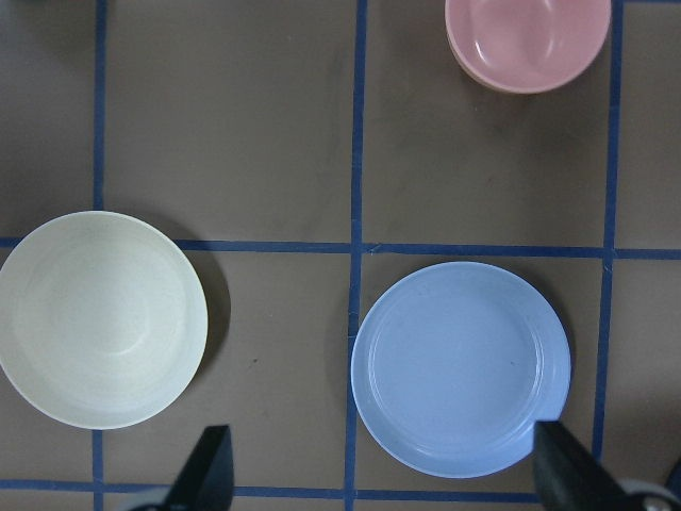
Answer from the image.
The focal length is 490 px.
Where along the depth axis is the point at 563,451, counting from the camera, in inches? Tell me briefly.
The camera is separated from the point at 563,451 by 5.0 inches.
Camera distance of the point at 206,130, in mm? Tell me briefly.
The z-distance from the camera to the point at 206,130 is 470 millimeters.
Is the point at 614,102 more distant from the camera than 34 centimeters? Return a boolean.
true
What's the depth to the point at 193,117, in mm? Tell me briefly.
In this image, the depth of the point at 193,117 is roughly 469 millimeters.
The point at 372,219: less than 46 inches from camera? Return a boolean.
true
